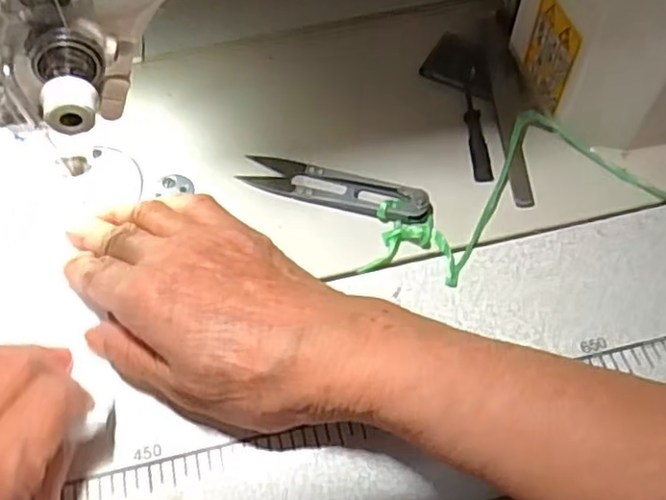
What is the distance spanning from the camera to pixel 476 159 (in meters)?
0.346

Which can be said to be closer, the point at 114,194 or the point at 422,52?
the point at 114,194

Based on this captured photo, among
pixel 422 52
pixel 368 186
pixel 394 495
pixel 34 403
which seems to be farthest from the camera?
pixel 422 52

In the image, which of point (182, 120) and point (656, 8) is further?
point (182, 120)

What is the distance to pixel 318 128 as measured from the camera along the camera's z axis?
1.213 ft

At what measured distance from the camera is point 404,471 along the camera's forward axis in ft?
0.895

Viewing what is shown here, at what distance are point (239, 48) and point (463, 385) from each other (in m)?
0.260

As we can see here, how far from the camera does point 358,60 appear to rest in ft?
1.301

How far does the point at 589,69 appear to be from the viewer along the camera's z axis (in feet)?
1.051

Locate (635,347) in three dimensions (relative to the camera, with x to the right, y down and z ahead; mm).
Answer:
(135, 44, 296)

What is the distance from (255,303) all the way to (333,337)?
35mm

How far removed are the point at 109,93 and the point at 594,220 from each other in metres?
0.238

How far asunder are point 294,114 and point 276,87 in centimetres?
2.4

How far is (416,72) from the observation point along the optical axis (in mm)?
385

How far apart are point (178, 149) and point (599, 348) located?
0.772ft

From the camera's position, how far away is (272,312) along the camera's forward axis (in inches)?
10.11

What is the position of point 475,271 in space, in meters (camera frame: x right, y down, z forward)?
(0.068, 0.010, 0.317)

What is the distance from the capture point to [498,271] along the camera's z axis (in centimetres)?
31.7

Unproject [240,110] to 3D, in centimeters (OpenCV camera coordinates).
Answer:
(-5.3, -8.0, 37.4)

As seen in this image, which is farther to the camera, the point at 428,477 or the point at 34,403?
the point at 428,477

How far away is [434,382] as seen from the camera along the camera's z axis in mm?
240

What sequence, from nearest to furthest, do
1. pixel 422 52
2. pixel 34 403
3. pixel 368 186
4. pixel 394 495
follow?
pixel 34 403 → pixel 394 495 → pixel 368 186 → pixel 422 52

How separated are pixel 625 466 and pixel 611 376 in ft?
0.121
